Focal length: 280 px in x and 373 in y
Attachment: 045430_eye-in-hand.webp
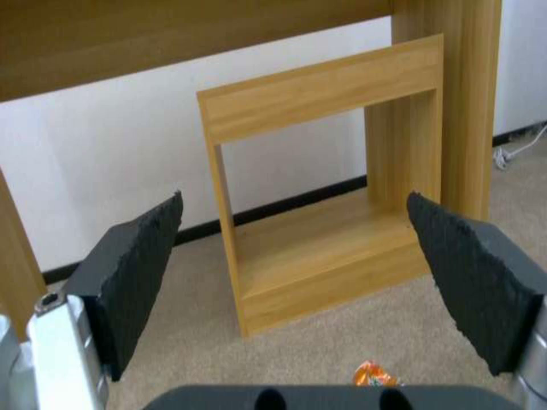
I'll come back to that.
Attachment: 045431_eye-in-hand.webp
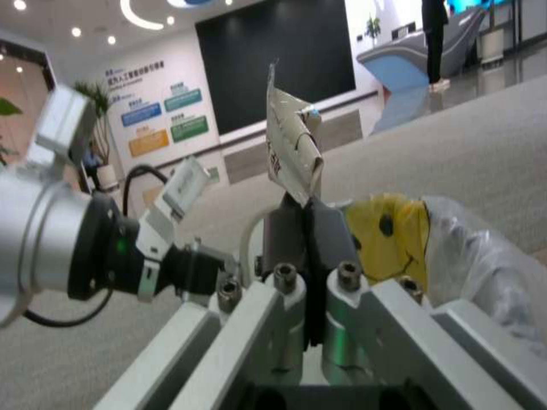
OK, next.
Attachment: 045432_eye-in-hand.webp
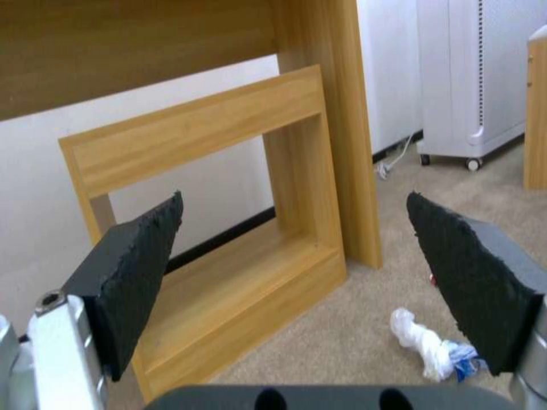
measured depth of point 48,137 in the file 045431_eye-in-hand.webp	0.19 meters
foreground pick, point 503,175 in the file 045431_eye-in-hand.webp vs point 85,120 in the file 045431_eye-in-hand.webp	point 85,120 in the file 045431_eye-in-hand.webp
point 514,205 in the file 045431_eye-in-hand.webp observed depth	0.97 meters
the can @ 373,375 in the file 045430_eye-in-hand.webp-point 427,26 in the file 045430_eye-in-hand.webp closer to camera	the can @ 373,375 in the file 045430_eye-in-hand.webp
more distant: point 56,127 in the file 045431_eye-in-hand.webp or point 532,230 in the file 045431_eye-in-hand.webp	point 532,230 in the file 045431_eye-in-hand.webp
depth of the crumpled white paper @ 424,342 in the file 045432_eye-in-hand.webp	0.53 meters
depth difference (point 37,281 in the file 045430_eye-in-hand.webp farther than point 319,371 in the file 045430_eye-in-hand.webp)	0.28 meters
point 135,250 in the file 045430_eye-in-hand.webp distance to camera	0.09 meters
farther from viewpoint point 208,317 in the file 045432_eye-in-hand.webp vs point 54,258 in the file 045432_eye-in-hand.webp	point 54,258 in the file 045432_eye-in-hand.webp
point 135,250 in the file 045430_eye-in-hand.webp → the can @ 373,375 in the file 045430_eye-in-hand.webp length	0.56 meters
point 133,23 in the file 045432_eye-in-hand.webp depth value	0.77 meters
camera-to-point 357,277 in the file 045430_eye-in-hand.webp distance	0.76 meters
